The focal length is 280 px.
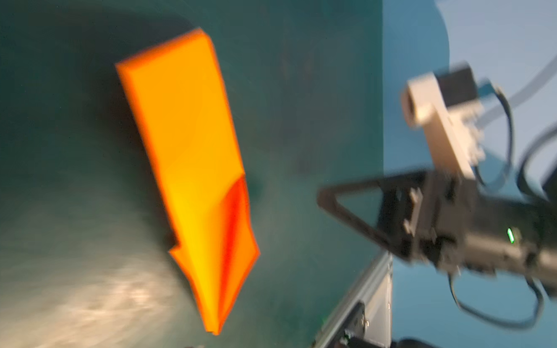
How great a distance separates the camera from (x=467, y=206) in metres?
0.195

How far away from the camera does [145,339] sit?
0.180 m

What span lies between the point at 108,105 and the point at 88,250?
77 millimetres

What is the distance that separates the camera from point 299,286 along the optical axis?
13.29 inches

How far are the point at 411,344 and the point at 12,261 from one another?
44.6 cm

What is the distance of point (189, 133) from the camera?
6.74 inches

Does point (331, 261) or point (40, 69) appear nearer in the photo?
point (40, 69)

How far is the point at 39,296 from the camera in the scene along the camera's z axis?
0.437 feet

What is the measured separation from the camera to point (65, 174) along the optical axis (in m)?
0.141

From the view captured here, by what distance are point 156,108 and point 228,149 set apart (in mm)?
68

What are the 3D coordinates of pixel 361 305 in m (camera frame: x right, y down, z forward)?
(0.145, 0.218, 0.496)

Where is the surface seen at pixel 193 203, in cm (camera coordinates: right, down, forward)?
(-5.5, 1.8, 17.8)

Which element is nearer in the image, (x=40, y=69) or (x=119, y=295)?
(x=40, y=69)

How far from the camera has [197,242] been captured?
0.184 m

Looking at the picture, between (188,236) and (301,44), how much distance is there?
0.233 metres

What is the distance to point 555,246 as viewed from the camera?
0.205 m

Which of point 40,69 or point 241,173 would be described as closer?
point 40,69

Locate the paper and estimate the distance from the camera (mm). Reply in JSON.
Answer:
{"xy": [189, 162], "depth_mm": 172}
